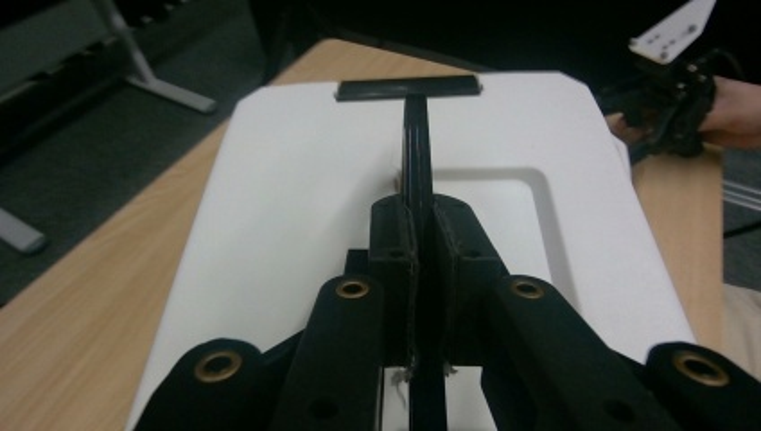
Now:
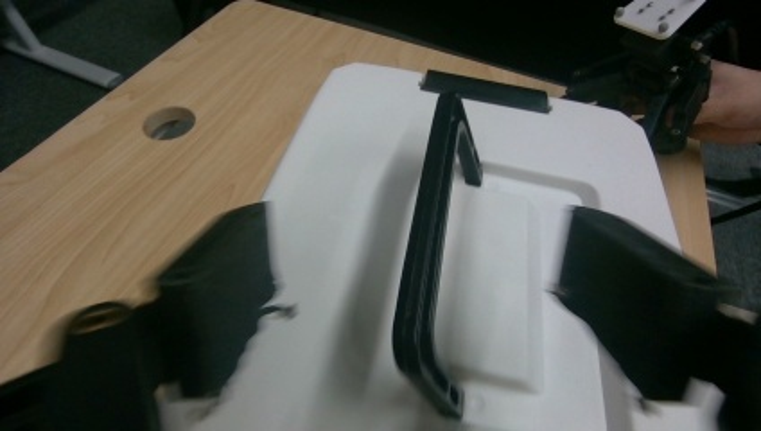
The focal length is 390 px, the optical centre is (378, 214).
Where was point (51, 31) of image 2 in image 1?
[162, 66]
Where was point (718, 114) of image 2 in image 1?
[724, 122]
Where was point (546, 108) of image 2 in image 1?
moved
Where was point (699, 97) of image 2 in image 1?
[701, 109]
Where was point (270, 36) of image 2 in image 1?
[350, 68]
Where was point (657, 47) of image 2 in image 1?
[663, 70]
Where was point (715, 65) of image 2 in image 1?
[721, 82]
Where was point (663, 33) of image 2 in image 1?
[664, 59]
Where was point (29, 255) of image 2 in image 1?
[192, 222]
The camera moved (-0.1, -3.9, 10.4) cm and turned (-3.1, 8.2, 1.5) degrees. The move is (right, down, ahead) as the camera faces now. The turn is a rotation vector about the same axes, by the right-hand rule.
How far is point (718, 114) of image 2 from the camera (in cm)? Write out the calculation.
Match in image 1: (724, 122)
Lens distortion: small
Corrected for the turn = (724, 122) rotated by (3.1, -8.2, -1.5) degrees = (636, 103)
Parallax in x = 636 - 718 = -82 px
Pixels from centre = 636 - 378 = 258 px
Depth = (focal length × move right - pixels from centre × move ahead) / parallax = (390 × (-0.1) - 258 × 10.4) / (-82) = (-39 - 2683.2) / (-82) = -2722.2 / (-82) = 33.2 cm
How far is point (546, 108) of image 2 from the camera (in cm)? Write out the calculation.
Match in image 1: it moved, so can't triangulate
Depth ≈ 20.0 cm
